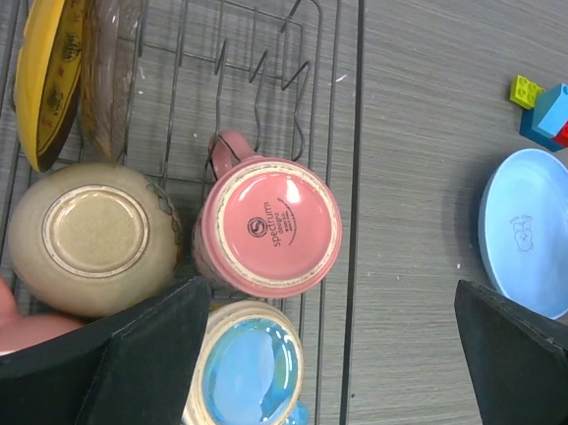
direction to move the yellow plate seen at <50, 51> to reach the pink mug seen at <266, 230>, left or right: right
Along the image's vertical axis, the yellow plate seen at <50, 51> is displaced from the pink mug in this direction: up.
